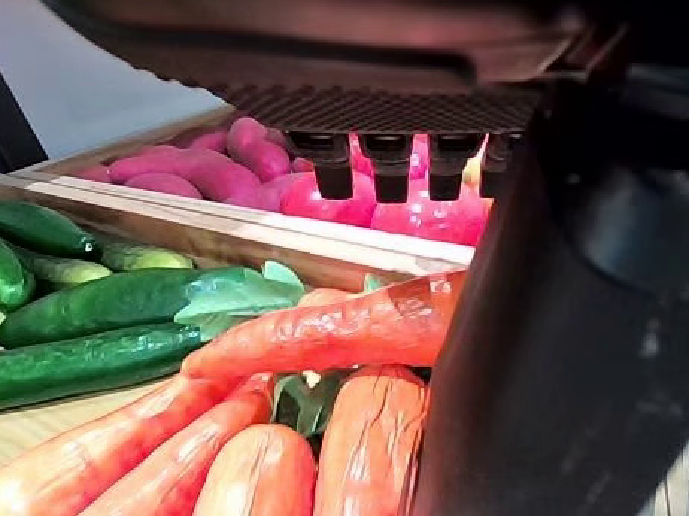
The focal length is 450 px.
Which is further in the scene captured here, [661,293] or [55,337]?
[55,337]

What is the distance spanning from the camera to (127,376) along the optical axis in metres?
0.273

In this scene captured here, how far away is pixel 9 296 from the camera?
1.067 ft

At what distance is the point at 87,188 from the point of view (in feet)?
1.513

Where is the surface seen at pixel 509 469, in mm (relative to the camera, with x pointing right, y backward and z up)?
(25, -67, -32)

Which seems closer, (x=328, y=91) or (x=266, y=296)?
(x=328, y=91)

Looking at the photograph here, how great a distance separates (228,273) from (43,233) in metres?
0.195

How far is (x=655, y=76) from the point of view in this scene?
45mm

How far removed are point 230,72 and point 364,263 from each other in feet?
0.585

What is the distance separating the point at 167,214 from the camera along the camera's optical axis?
0.365m

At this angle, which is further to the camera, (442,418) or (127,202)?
(127,202)

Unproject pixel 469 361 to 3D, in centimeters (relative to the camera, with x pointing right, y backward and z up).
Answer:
(1.8, -6.5, -1.5)

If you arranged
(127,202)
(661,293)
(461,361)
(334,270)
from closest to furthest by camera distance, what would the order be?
(661,293)
(461,361)
(334,270)
(127,202)

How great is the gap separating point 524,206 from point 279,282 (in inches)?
8.71

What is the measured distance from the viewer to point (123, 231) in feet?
1.312

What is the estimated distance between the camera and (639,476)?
0.195 feet

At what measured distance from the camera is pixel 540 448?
0.204ft

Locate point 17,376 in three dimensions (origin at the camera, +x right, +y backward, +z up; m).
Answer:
(-0.173, -0.276, -0.064)

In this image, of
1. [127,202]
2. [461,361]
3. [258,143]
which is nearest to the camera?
[461,361]

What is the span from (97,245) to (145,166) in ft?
0.487

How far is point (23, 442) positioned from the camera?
0.814ft

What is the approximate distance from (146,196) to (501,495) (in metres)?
0.390

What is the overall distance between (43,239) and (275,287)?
22.5 cm
